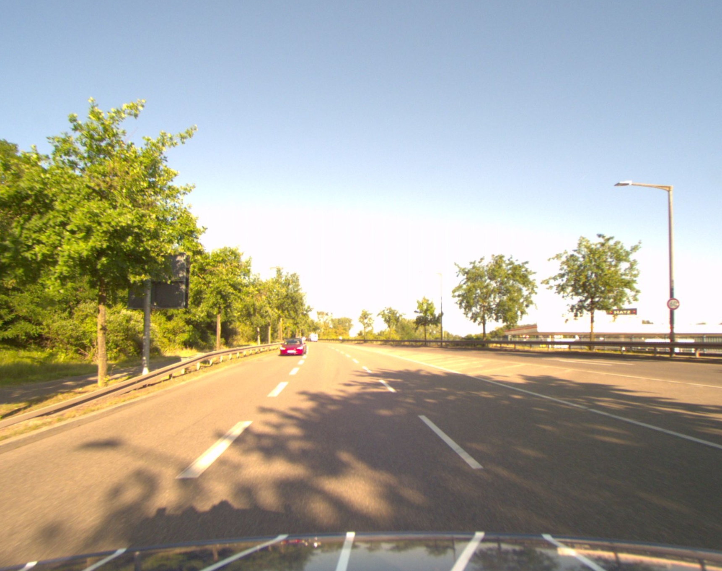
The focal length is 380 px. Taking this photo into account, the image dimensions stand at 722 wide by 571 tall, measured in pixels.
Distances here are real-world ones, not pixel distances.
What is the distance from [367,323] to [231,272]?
53.1 meters

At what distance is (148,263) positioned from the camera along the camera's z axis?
10236 mm

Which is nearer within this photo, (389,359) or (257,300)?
(389,359)

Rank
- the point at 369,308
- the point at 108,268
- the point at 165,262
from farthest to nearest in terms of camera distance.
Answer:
the point at 369,308, the point at 165,262, the point at 108,268

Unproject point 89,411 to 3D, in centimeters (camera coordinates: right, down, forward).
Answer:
(-597, 276, 790)

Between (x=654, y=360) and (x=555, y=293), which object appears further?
(x=555, y=293)

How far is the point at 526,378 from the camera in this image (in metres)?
13.0

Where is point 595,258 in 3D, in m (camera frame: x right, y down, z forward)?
(14.14, -1.48, 23.88)

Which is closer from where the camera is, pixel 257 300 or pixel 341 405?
pixel 341 405

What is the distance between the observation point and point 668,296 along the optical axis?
18.9 m

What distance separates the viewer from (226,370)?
58.7ft

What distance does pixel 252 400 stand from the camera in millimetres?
10087

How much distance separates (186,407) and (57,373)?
360 inches

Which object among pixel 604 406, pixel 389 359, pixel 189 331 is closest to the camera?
pixel 604 406

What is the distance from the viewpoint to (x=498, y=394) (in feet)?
32.3

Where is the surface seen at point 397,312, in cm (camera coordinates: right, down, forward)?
(585, 462, 6170)

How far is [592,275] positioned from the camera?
80.8 ft

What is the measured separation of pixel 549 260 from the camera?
80.2ft

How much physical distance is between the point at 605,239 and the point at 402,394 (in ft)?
62.7

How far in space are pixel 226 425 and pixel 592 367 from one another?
15.4 meters

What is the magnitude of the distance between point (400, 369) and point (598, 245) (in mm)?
16531

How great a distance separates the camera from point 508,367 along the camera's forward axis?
16982 millimetres

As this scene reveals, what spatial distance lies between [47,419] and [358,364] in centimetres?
1537
